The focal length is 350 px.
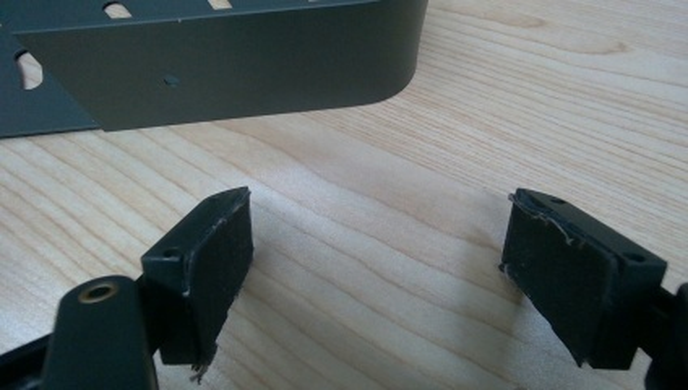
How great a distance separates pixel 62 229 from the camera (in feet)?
0.36

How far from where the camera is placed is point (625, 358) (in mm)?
62

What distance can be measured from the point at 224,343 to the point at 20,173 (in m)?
0.10

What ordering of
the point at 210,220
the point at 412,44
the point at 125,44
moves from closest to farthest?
the point at 210,220, the point at 125,44, the point at 412,44

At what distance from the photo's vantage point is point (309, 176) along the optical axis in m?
0.12

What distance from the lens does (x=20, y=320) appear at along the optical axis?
0.315 feet

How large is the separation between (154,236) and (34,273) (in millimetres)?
34

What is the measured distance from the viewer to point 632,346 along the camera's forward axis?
0.202 ft

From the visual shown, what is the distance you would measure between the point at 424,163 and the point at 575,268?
61 millimetres

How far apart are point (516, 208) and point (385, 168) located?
0.05 metres

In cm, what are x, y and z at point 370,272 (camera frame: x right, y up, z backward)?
(0.8, -2.2, -10.2)

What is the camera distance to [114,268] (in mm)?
103

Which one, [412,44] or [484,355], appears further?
[412,44]

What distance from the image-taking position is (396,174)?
0.385 feet

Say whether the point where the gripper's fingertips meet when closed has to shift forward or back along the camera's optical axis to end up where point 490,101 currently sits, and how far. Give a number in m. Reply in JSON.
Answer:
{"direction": "forward", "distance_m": 0.020}

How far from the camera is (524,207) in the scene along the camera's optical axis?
3.16 inches

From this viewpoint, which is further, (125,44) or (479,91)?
(479,91)

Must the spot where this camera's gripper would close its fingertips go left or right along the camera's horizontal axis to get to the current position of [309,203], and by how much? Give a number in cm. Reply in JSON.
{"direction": "left", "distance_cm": 2.0}

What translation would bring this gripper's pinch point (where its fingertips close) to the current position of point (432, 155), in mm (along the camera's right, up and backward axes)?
(22, 20, -8)

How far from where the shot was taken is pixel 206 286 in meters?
0.07

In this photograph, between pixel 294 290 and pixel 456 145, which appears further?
pixel 456 145

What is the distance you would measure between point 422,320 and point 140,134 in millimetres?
114

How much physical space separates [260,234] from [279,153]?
30 millimetres

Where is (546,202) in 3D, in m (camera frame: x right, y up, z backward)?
(0.045, -0.002, -0.079)

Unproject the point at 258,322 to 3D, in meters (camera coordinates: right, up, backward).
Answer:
(-0.023, -0.035, -0.095)

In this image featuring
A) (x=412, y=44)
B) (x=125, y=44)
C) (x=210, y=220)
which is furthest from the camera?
(x=412, y=44)

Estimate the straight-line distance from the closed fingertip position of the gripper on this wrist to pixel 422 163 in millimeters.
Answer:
26
